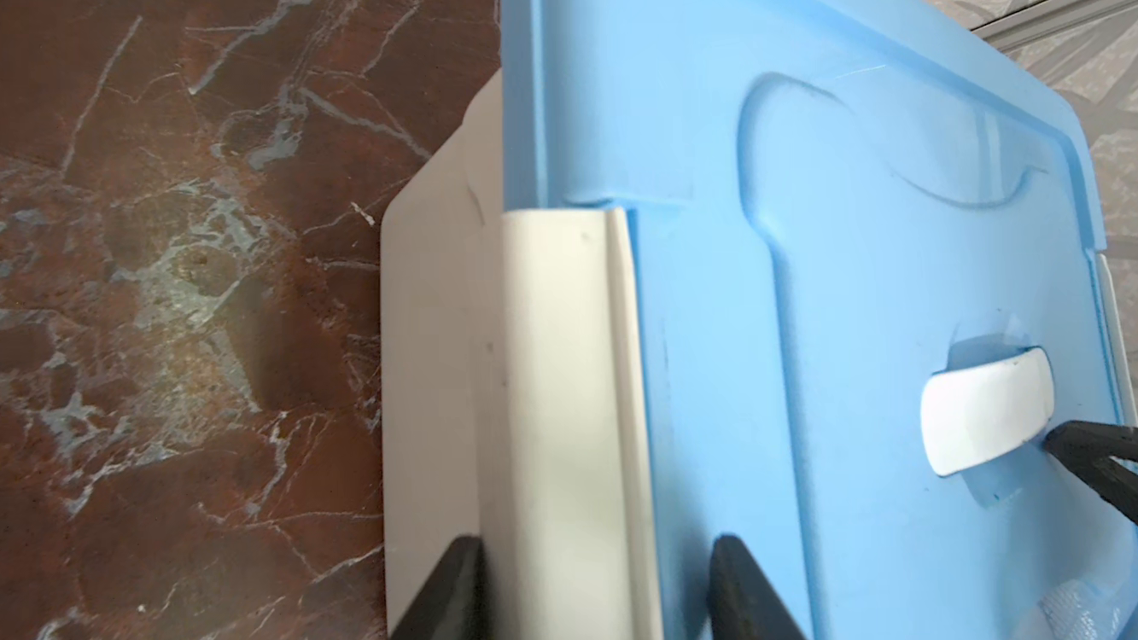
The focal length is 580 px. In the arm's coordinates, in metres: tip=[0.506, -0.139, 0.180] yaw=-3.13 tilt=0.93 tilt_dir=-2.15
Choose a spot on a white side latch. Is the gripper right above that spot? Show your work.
White side latch: at (563, 409)
Spot straight below the gripper: (594, 576)
Offset right in the image ≈ -0.015 m
Offset up in the image ≈ 0.024 m
Image right, in the arm's axes = (cos(yaw), sin(yaw)) = (cos(-3.13), sin(-3.13)) = (-1.000, -0.012)
Image up, in the arm's axes = (-sin(yaw), cos(yaw)) = (0.012, -1.000)
Move = offset right * image right + offset up * image up = -0.015 * (-1.000, -0.012) + 0.024 * (0.012, -1.000) = (0.015, -0.024) m
Target = tip + move = (0.506, -0.139) + (0.015, -0.024) = (0.521, -0.163) m
Length of the move = sqrt(0.015^2 + (-0.024)^2) = 0.028 m
Lined up (within 0.02 m)? 0.028 >= 0.02, so no
